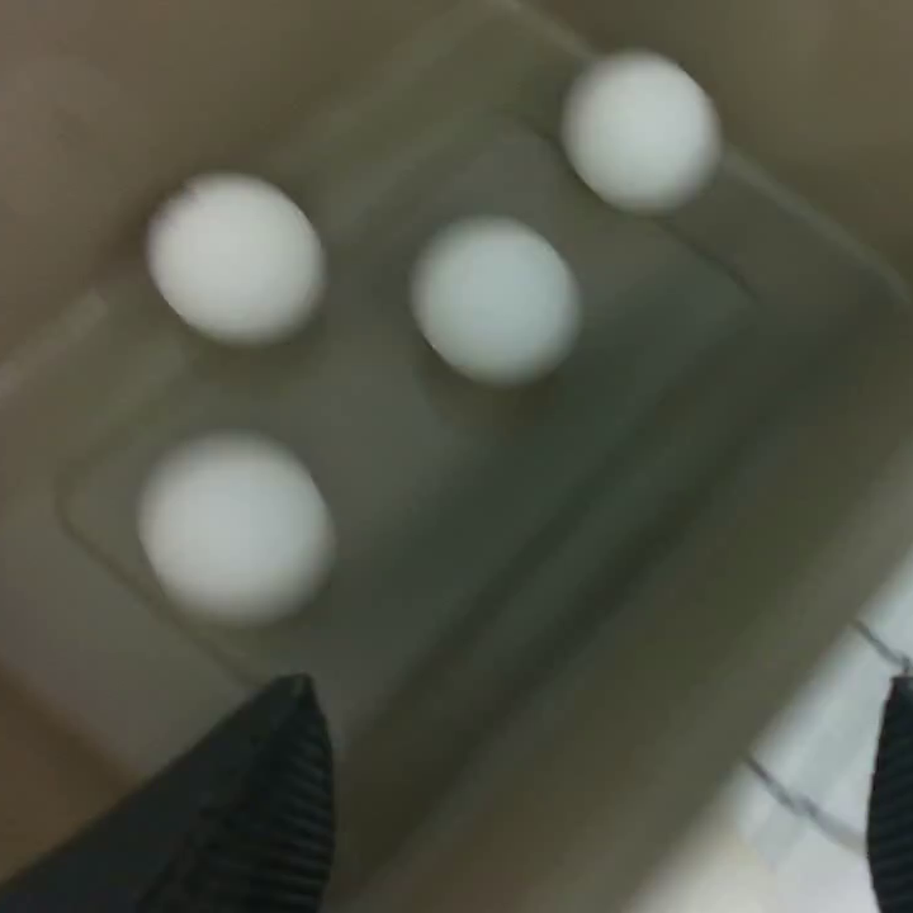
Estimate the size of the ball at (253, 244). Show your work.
Actual size ≈ 3.9 cm
Endpoints: (181, 317), (295, 203)
Size in pixels = sqrt((295 - 181)^2 + (317 - 203)^2) = 161 px
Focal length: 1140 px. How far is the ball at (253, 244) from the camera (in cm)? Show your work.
Depth = focal length * actual size / size in pixels = 1140 * 3.9 / 161 = 27.6 cm
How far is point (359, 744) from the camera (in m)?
0.267
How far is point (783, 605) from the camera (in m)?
0.206
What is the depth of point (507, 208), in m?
0.329
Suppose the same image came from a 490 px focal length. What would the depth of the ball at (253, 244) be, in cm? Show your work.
Depth = focal length * actual size / size in pixels = 490 * 3.9 / 161 = 11.9 cm
